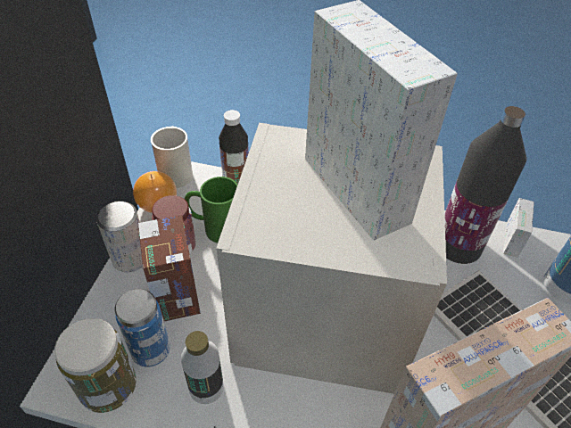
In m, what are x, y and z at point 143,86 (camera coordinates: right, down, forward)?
(-0.749, -0.669, 2.761)

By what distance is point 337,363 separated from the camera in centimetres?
76.1

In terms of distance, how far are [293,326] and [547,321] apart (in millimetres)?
309

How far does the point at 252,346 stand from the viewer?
76.9 centimetres

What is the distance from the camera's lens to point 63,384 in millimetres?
799

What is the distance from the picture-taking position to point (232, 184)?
0.956m

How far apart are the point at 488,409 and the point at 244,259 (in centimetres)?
32.0

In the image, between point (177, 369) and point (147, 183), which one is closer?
point (177, 369)

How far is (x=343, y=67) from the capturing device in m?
0.552

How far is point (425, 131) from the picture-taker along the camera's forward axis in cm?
52.6

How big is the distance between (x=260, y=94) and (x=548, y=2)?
2.190 metres

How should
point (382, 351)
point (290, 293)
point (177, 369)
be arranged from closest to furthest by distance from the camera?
point (290, 293)
point (382, 351)
point (177, 369)

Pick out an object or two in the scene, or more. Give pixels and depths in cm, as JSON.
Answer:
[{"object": "bottle", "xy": [233, 146], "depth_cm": 99.2}]

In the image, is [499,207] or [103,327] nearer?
[103,327]

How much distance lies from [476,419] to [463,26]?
3.150 meters

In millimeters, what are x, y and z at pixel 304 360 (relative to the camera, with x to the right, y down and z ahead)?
(28, 216, 772)

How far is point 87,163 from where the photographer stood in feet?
3.472

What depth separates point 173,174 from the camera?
1057mm
